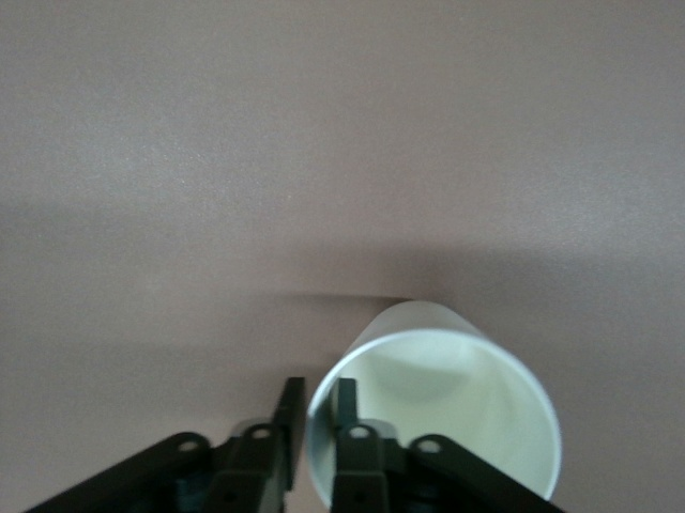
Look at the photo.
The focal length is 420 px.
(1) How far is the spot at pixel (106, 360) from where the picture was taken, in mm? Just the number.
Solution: 207
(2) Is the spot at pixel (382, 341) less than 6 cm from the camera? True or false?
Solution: false
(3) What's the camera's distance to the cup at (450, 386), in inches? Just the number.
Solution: 7.7
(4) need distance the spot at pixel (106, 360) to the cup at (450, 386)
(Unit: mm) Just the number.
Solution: 170
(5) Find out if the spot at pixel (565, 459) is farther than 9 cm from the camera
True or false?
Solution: true
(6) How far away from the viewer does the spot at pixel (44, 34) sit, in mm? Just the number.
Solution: 192
